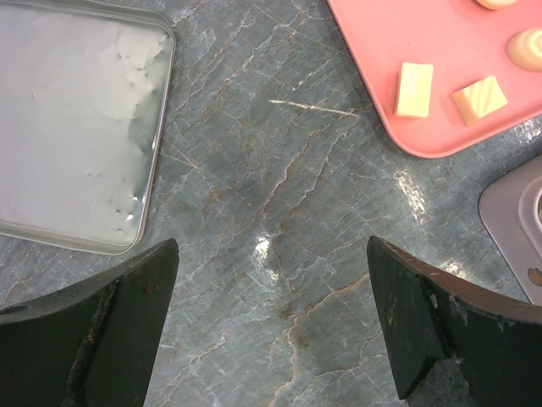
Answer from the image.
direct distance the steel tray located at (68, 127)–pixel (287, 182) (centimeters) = 17.8
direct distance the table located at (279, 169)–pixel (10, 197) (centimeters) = 21.9
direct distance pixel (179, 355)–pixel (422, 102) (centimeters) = 26.0
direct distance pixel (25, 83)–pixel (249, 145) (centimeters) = 18.6
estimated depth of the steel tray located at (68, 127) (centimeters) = 25.9
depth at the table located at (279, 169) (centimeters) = 25.1
